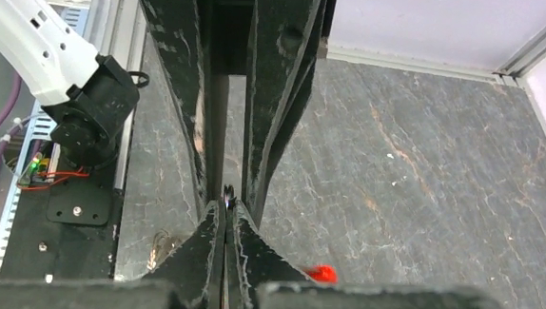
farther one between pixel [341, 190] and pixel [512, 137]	pixel [512, 137]
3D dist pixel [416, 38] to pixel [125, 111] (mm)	595
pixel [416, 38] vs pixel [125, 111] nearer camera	pixel [125, 111]
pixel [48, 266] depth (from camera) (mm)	417
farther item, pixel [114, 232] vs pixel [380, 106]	pixel [380, 106]
